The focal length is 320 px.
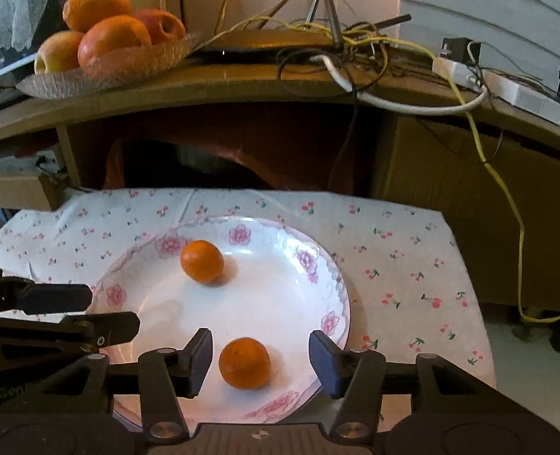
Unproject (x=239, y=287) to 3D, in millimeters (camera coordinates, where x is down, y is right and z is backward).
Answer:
(46, -31, -240)

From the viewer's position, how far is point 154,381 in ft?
0.234

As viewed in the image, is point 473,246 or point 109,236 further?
point 473,246

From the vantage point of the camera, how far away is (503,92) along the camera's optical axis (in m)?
0.353

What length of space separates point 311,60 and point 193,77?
14.1 cm

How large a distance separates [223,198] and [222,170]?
92mm

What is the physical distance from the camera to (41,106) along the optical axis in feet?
1.035

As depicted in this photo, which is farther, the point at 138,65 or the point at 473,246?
the point at 473,246

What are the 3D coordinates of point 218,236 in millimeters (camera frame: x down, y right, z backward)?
(8, -52, -266)

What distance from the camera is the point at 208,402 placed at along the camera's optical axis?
168 mm

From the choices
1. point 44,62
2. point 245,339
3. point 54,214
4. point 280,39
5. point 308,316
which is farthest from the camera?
point 280,39

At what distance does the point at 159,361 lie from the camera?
0.084m

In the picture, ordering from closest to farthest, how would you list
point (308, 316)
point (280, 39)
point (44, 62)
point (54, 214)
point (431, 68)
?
point (308, 316)
point (44, 62)
point (54, 214)
point (280, 39)
point (431, 68)

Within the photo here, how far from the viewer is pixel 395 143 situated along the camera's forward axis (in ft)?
1.022

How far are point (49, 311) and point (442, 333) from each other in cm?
27.0

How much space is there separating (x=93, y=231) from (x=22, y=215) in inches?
6.64

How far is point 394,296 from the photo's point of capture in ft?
0.776

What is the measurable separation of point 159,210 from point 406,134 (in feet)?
0.913

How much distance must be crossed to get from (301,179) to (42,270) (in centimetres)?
33.0

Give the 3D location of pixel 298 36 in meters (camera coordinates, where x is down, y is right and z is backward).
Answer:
(-0.278, 0.030, -0.402)

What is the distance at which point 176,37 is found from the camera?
1.095 ft

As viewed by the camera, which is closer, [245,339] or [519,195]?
[245,339]

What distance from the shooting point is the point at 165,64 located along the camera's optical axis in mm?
311
